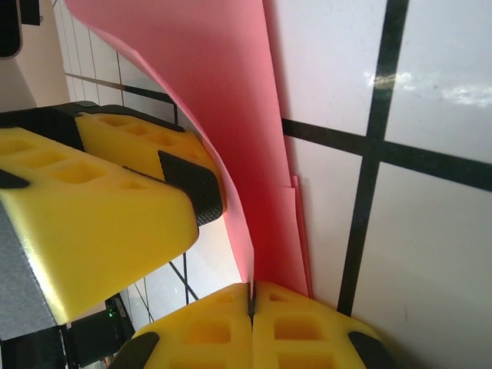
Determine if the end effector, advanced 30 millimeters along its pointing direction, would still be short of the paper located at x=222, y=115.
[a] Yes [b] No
b
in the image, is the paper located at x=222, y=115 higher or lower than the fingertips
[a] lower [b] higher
b
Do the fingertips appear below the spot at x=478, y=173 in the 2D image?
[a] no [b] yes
b
